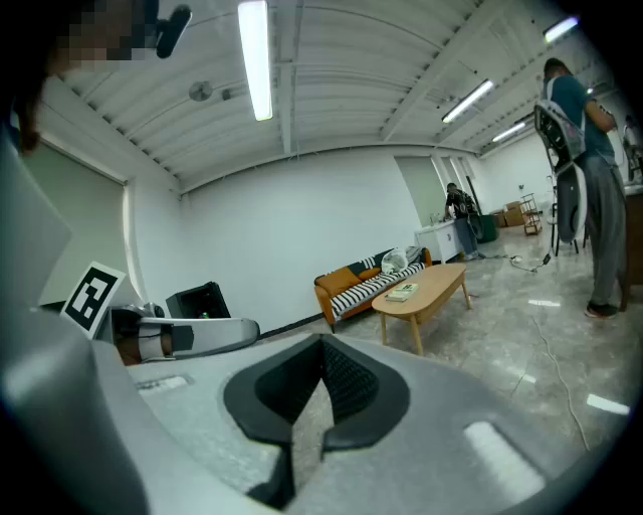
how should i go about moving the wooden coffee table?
clear the top first, then lift it level by both ends
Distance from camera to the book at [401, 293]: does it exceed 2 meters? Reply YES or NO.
NO
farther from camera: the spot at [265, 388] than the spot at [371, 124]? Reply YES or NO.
NO
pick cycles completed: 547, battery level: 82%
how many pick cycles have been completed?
547 pick cycles have been completed.
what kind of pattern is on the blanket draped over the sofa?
it has black and white stripes.
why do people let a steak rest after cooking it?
so it keeps its juices when cut
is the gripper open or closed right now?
the two black fingertips look nearly closed, meeting or almost meeting at the far end with a gap between them lower down.
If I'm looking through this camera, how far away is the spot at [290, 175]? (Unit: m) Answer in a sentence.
It's roughly 2.26 meters from the lens.
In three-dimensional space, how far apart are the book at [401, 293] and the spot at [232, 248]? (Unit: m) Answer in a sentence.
They're about 2.24 meters apart.
